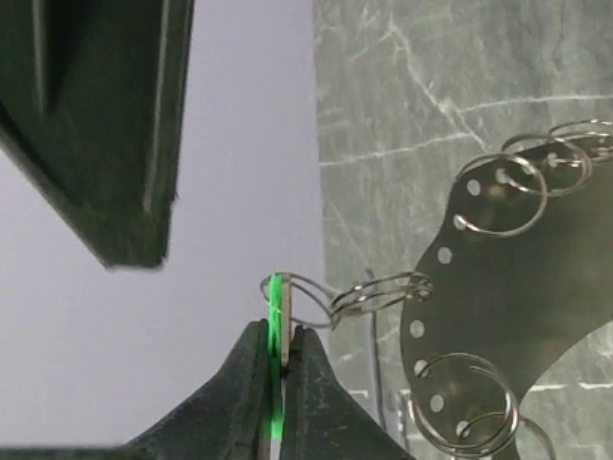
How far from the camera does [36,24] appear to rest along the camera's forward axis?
0.114 metres

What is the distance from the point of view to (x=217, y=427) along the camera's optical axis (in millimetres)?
86

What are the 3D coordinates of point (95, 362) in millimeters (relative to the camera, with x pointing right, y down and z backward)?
(-218, 137, -660)

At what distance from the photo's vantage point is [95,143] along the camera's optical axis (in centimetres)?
12.3

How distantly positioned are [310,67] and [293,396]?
768 mm

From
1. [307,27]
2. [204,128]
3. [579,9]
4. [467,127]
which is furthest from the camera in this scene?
[307,27]

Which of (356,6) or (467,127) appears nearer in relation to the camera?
(467,127)

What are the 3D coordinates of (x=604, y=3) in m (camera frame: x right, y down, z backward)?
(0.177, -0.134, -0.382)

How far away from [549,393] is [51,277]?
1.626 feet

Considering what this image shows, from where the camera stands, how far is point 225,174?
29.82 inches

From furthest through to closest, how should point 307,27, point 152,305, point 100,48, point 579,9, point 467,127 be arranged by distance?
point 307,27, point 152,305, point 467,127, point 579,9, point 100,48

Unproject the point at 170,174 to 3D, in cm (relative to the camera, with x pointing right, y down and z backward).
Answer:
(-2.7, -1.1, -12.8)

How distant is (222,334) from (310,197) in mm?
199

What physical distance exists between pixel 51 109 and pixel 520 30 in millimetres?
406

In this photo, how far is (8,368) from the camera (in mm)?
630

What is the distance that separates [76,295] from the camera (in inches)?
26.32

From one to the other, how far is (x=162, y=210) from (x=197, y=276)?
1.966ft

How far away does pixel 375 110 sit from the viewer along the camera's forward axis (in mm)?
657

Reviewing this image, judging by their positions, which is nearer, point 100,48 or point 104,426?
point 100,48

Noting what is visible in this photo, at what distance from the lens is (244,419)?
89 mm

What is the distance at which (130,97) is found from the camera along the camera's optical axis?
121mm

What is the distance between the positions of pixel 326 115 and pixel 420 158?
0.770ft

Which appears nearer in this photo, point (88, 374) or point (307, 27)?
point (88, 374)
